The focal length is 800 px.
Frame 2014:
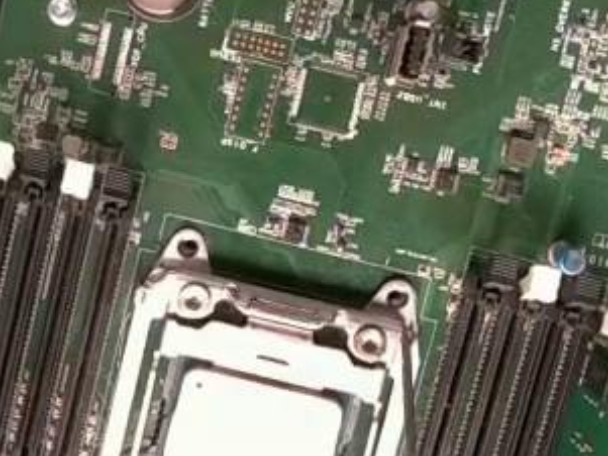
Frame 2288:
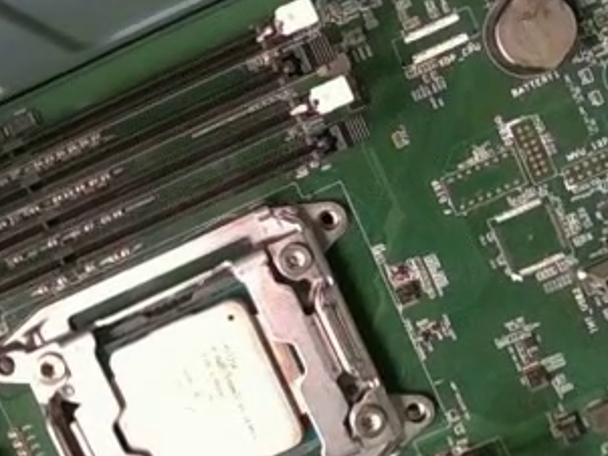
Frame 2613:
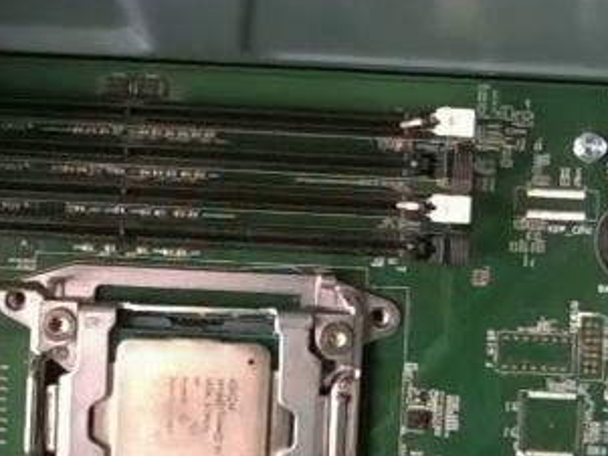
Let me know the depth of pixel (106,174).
Estimated at 0.201 m.
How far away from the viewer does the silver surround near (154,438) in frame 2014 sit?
Somewhere near 0.213 m.
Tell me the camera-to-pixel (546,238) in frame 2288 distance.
Depth: 0.214 m.
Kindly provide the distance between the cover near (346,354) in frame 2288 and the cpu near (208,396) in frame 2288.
approx 0.037 m
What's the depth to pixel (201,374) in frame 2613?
That's 0.198 m.
